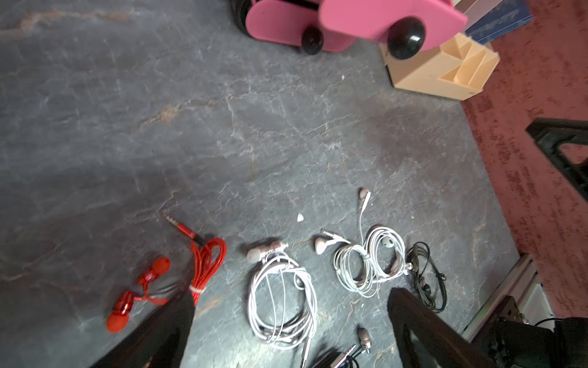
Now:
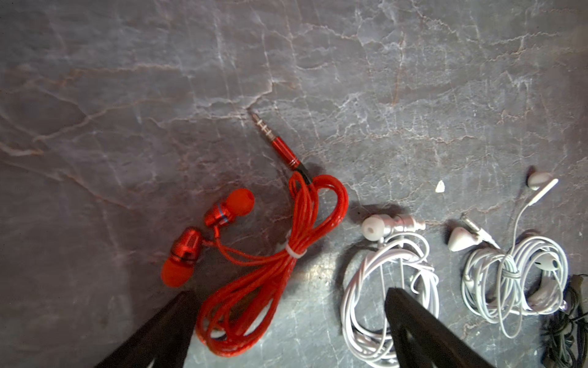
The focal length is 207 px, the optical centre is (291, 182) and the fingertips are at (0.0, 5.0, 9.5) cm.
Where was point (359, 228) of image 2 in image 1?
[246, 258]
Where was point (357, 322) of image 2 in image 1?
[263, 322]
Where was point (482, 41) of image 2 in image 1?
[301, 133]
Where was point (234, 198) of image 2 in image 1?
[156, 264]
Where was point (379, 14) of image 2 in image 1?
[232, 139]
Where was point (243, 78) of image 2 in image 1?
[154, 196]
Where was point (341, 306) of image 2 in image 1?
[246, 313]
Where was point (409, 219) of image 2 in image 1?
[278, 244]
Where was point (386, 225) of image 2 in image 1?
[262, 251]
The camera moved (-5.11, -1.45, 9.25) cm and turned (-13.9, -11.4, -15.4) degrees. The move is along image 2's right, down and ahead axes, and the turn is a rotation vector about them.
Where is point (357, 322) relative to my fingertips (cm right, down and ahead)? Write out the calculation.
In image 1: (263, 322)
Lens distortion: small
Without the rotation = (263, 322) rotated by (13.9, 11.4, 15.4) degrees = (280, 251)
Parallax in x = 280 − 357 = -77 px
Pixels from centre = 280 − 291 = -11 px
Depth = (focal length × move right − pixels from centre × move ahead) / parallax = (207 × (-5.11) − (-11) × 9.25) / (-77) = (-1057.77 − (-101.75)) / (-77) = -956.02 / (-77) = 12.4 cm
Right of the camera ≈ 3.9 cm
Down from the camera ≈ 7.9 cm
From the fingertips = (right, down, depth) − fingertips = (3.9, 7.9, 12.4) − (0.0, 5.0, 9.5) = (3.9, 2.9, 2.9) cm
Would closing now pinch that exact spot? no
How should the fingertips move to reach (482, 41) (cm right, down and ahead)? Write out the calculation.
In image 1: (301, 133)
Lens distortion: small
Without the rotation = (301, 133) rotated by (13.9, 11.4, 15.4) degrees = (368, 84)
Parallax in x = 368 − 482 = -114 px
Pixels from centre = 368 − 291 = 77 px
Depth = (focal length × move right − pixels from centre × move ahead) / parallax = (207 × (-5.11) − 77 × 9.25) / (-114) = (-1057.77 − 712.25) / (-114) = -1770.02 / (-114) = 15.5 cm
Right of the camera ≈ 14.4 cm
Down from the camera ≈ -9.9 cm
From the fingertips = (right, down, depth) − fingertips = (14.4, -9.9, 15.5) − (0.0, 5.0, 9.5) = (14.4, -14.9, 6.0) cm
Would closing now pinch that exact spot? no
